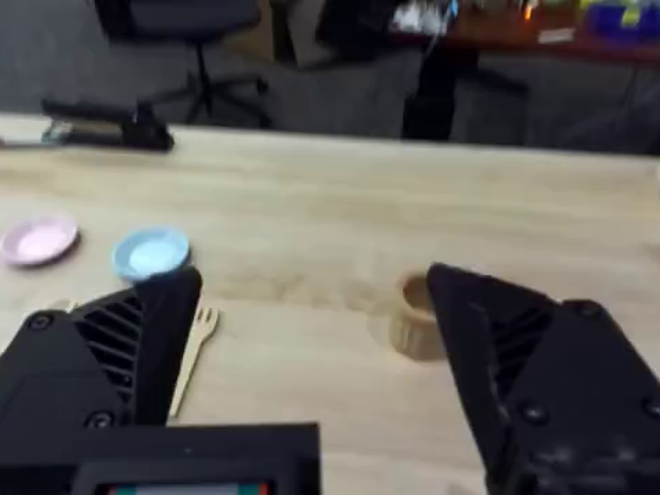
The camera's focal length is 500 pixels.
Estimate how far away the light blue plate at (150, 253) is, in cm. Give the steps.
True size ≈ 7.8 cm
Opposite edges: (113, 264), (188, 242)
Size in the image = √((188 − 113)² + (264 − 242)²) = 78 px
Distance from the camera = focal length × true size / size in the image = 500 × 7.8 / 78 = 50.0 cm
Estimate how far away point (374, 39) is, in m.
2.981
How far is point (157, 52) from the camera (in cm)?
326.7
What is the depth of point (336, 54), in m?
3.062
